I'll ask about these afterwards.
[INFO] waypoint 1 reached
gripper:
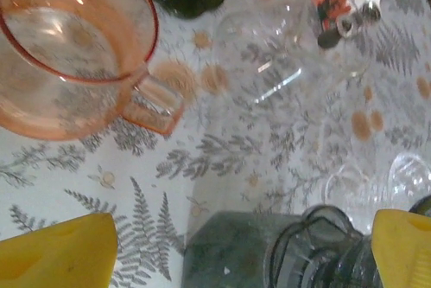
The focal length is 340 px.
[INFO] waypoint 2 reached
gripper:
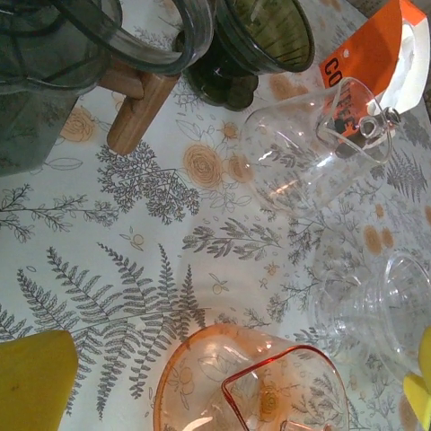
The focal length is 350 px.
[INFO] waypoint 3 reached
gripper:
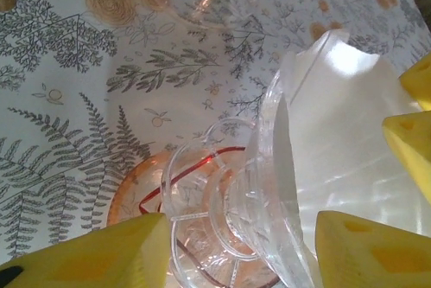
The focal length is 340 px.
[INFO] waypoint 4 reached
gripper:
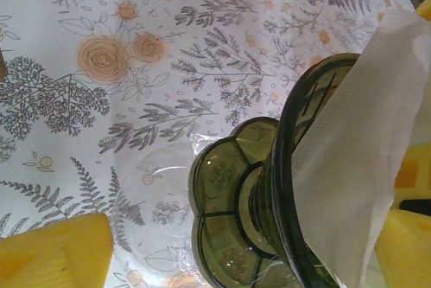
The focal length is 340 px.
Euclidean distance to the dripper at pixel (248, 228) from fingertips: 73mm
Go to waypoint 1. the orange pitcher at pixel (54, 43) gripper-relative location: left 129mm, up 9mm, forward 157mm
